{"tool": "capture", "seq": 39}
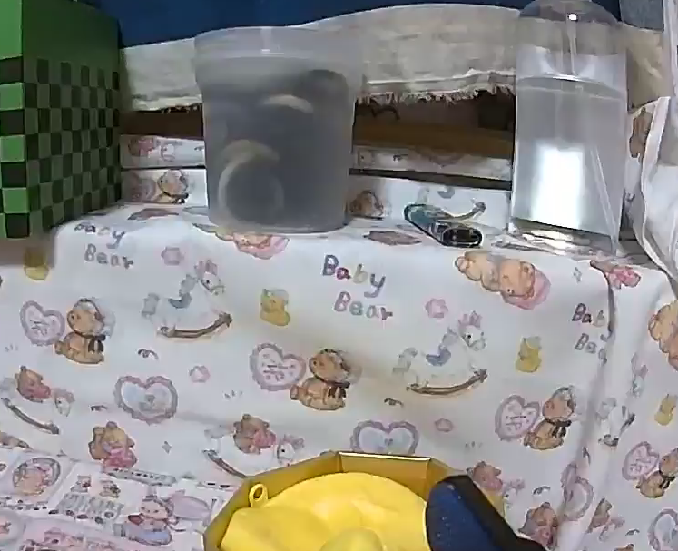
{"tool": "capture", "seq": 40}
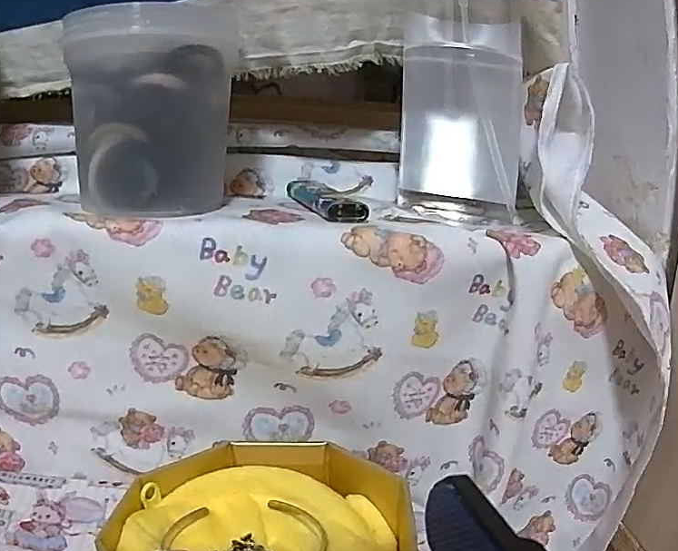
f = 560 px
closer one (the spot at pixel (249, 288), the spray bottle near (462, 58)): The spot at pixel (249, 288).
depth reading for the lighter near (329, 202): 27.5cm.
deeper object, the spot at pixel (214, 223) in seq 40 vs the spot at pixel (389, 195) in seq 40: The spot at pixel (389, 195) in seq 40.
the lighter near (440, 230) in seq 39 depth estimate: 28.5cm.
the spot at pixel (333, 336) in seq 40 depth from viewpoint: 25.5cm.
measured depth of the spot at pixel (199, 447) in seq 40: 27.0cm.
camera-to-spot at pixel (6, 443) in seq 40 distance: 24.8cm.
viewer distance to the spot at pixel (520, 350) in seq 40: 26.4cm.
